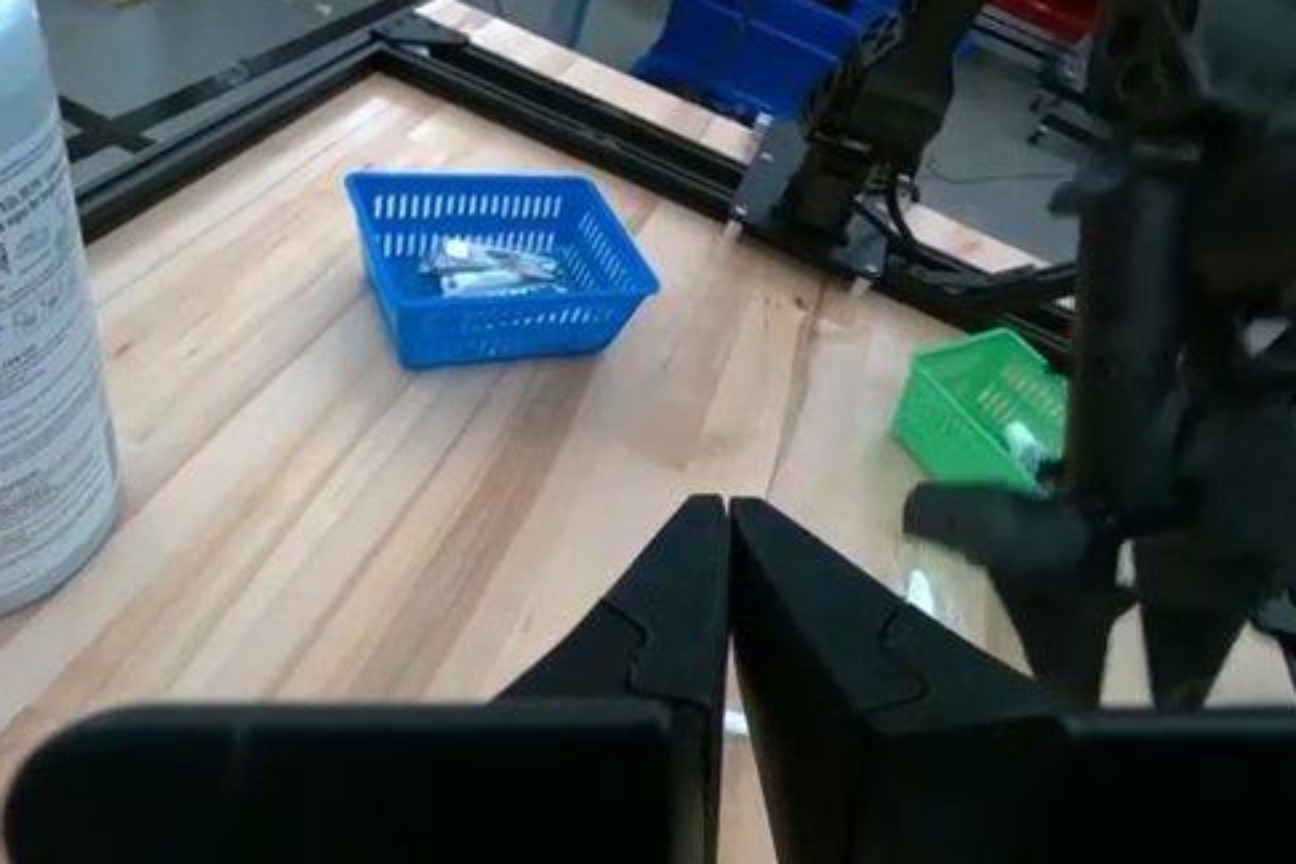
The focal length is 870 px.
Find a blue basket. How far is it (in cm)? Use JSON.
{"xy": [524, 212], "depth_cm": 53.9}
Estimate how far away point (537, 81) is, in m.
0.715
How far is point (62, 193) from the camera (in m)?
0.253
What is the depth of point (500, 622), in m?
0.374
